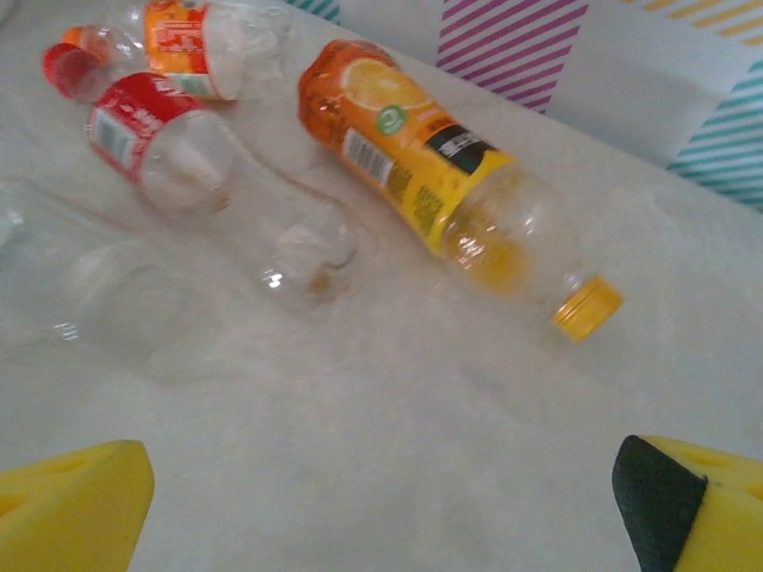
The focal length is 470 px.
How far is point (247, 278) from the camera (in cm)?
26.6
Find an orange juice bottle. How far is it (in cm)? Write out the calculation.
Position in the image: (483, 215)
Edges: (308, 69), (609, 318)
Size in the image = √((609 − 308)² + (318 − 69)²) = 391 px
Real size ≈ 20.0 cm
Distance = focal length × real size / size in the image = 470 × 20.0 / 391 = 24.0 cm
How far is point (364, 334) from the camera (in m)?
0.251
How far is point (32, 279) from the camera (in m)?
0.266
